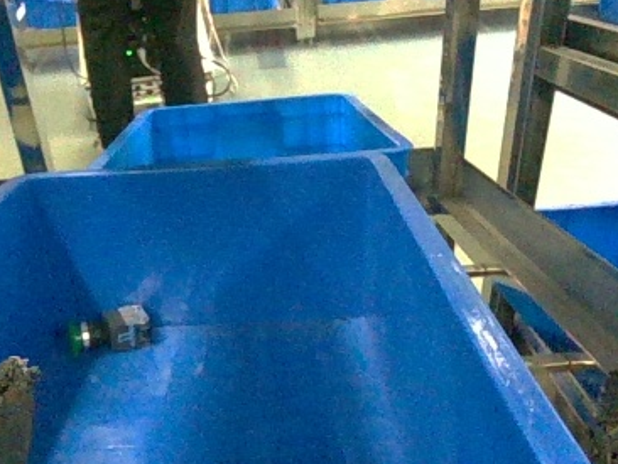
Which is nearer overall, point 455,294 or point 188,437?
point 455,294

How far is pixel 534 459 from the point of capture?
0.248 meters

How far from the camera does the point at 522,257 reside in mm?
865

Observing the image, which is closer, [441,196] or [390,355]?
[390,355]

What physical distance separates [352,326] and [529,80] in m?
0.506

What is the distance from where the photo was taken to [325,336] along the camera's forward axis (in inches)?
25.60

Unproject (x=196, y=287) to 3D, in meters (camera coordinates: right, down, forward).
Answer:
(-0.111, 0.055, 0.659)

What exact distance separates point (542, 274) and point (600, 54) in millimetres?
303

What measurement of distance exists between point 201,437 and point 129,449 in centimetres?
5.6

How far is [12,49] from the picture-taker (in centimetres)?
89.8

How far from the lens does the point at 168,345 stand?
642 mm

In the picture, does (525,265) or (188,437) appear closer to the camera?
(188,437)

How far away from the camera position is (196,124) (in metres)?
1.018

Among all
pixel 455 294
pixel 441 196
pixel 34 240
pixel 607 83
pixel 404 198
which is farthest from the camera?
pixel 441 196

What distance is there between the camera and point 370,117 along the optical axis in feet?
2.845

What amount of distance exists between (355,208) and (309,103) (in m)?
0.433

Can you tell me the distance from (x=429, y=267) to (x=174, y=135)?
0.691 metres

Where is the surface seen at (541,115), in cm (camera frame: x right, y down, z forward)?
(32.9, -16.6, 100.0)

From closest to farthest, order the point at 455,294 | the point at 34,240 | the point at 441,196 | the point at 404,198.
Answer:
the point at 455,294, the point at 404,198, the point at 34,240, the point at 441,196

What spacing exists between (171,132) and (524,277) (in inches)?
21.24

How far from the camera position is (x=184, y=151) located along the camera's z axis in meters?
1.032

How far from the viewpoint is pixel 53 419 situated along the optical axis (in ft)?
1.789

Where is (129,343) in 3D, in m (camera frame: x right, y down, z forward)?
(-0.171, 0.106, 0.630)
